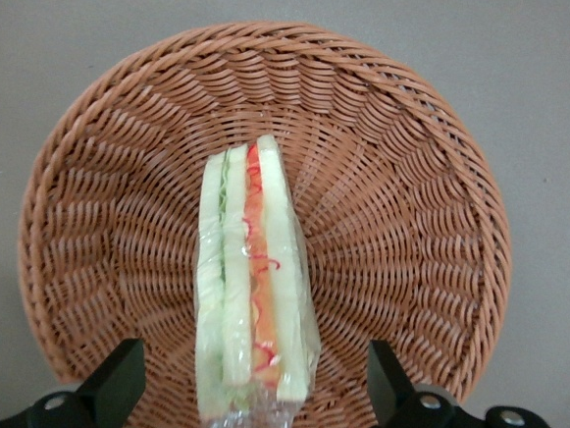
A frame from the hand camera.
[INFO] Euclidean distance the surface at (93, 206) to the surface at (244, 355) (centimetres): 15.8
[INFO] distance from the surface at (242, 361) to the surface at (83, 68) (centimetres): 22.7
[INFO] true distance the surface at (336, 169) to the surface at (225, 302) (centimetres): 12.4
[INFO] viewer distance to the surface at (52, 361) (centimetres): 24.0
